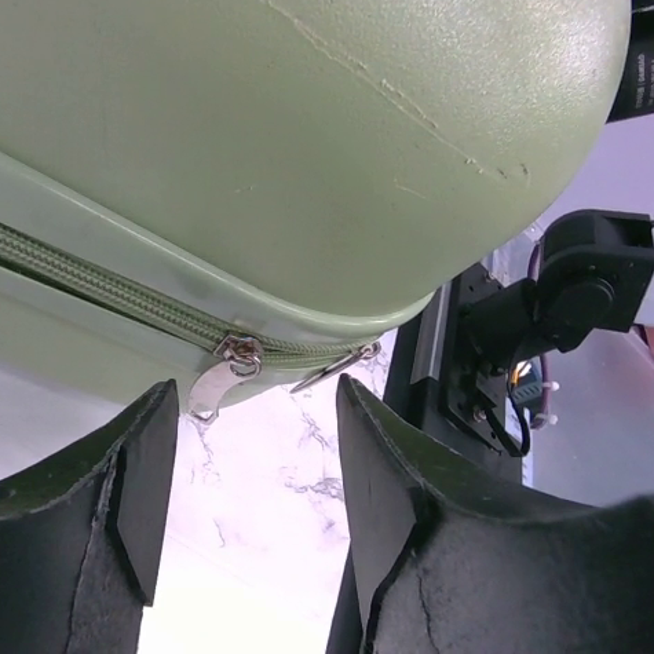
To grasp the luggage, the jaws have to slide left.
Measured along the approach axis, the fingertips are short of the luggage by 0.5 in.
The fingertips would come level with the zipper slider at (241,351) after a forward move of 0.4 in.
